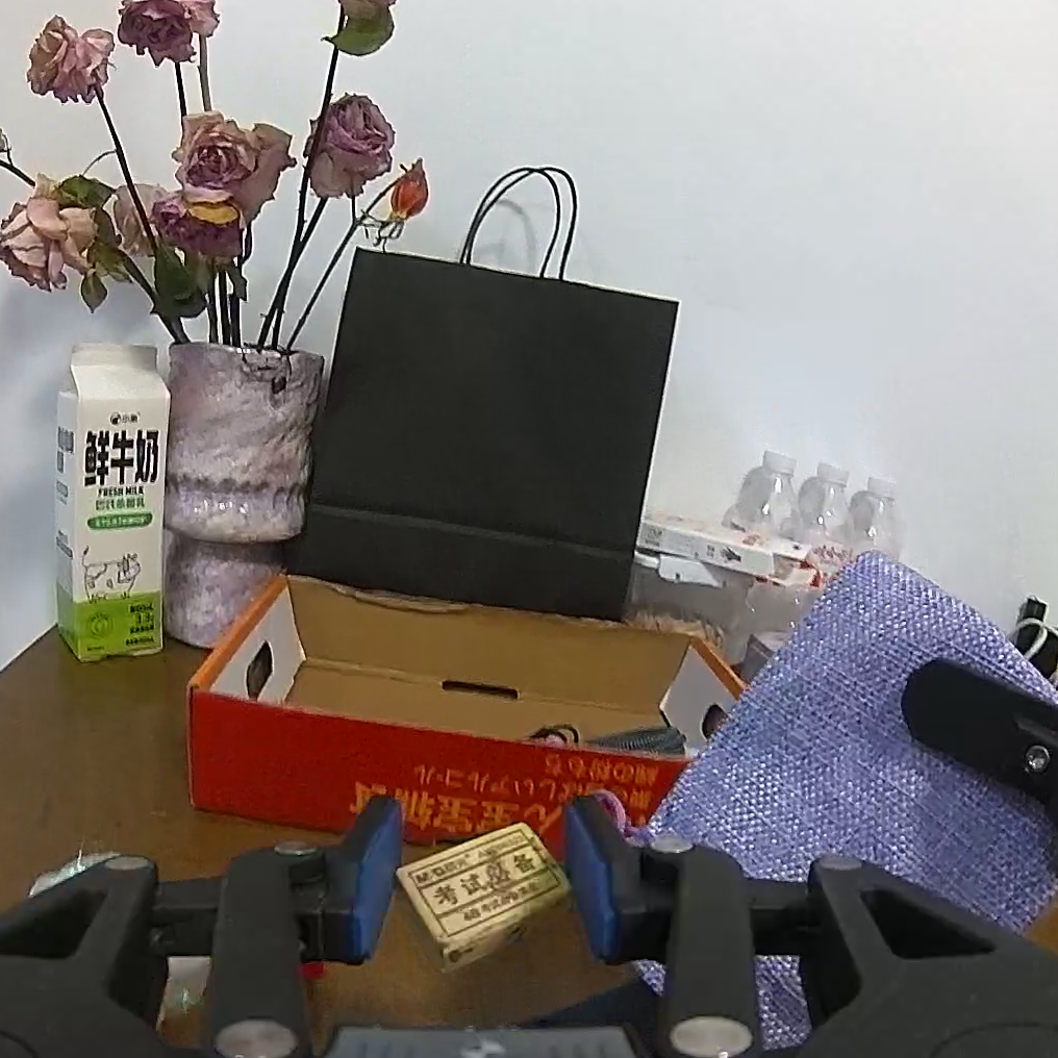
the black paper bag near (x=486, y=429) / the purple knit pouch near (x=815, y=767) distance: 443 mm
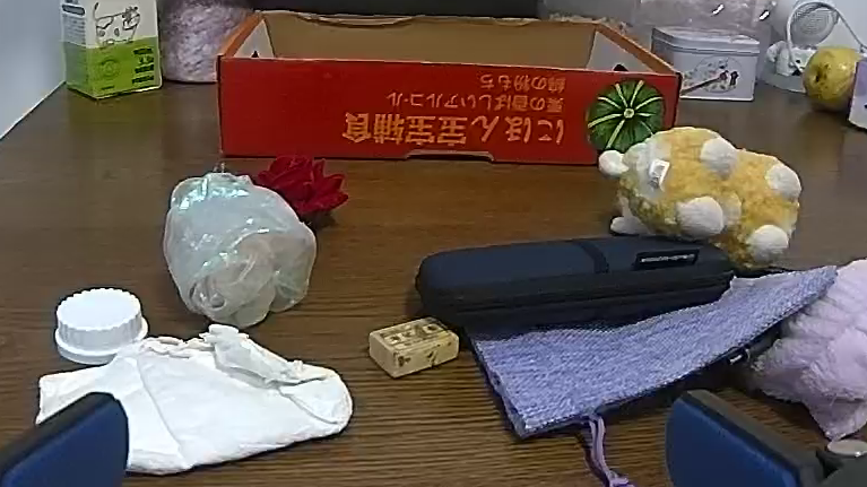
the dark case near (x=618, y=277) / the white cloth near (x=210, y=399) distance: 176 mm
